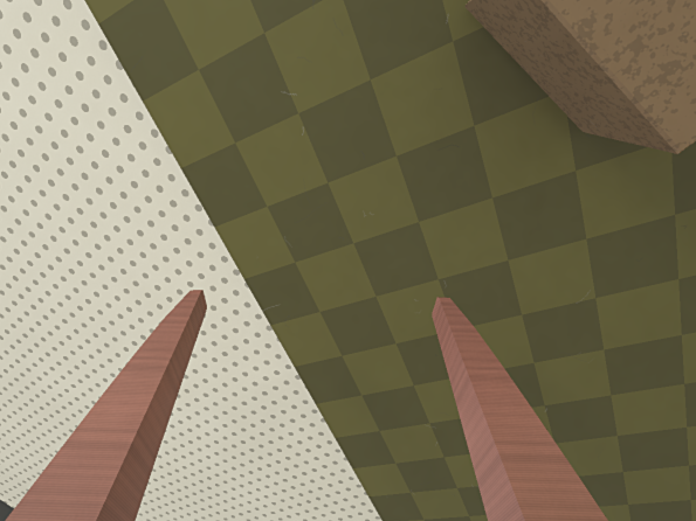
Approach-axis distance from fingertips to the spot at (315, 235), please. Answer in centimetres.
approx. 4.3 centimeters
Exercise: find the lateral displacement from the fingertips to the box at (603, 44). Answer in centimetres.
7.0 centimeters right
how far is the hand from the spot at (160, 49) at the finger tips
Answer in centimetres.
approx. 12.7 centimeters
